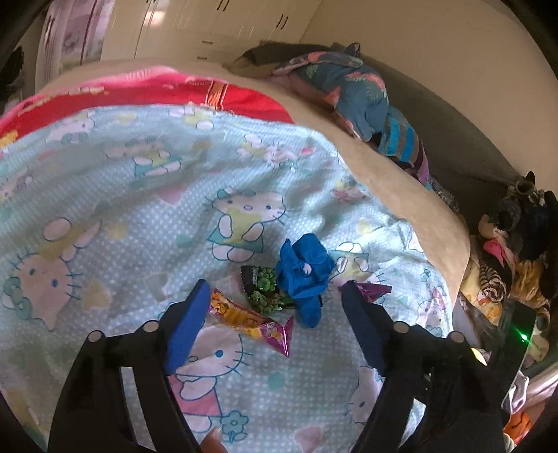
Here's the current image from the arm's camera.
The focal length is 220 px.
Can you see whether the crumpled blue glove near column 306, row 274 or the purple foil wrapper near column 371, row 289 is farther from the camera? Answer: Looks like the purple foil wrapper.
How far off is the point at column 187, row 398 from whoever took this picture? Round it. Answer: The depth is 11 cm.
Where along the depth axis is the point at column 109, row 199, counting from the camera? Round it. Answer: I'd estimate 18 cm.
